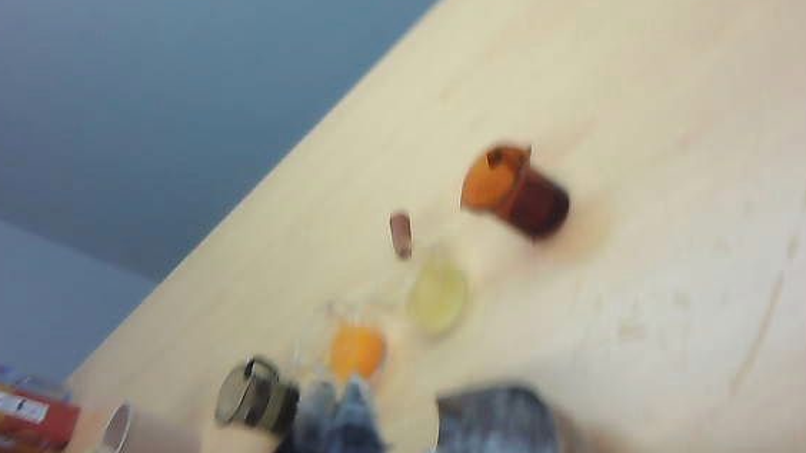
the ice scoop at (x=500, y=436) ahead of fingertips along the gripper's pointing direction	18.0 centimetres
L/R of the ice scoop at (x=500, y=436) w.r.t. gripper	right
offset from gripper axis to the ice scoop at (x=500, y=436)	right by 6.5 centimetres, then down by 27.2 centimetres
